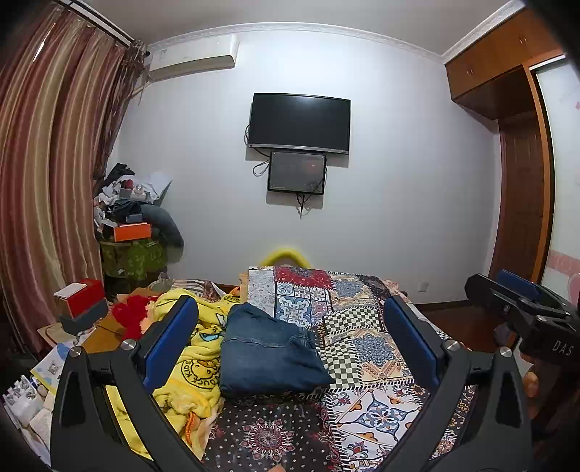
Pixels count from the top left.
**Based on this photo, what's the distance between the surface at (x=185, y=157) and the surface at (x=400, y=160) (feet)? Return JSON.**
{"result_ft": 5.6}

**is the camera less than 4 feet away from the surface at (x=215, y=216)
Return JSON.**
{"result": false}

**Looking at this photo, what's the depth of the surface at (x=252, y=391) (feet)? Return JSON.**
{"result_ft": 1.1}

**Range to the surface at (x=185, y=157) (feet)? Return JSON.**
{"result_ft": 5.1}

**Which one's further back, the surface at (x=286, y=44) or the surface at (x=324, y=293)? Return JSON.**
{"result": "surface at (x=286, y=44)"}

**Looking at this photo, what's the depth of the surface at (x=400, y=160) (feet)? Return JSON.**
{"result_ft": 5.0}

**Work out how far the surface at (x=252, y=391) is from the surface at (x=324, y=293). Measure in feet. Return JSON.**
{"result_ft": 1.8}

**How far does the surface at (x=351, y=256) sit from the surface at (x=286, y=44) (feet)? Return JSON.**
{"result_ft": 6.1}

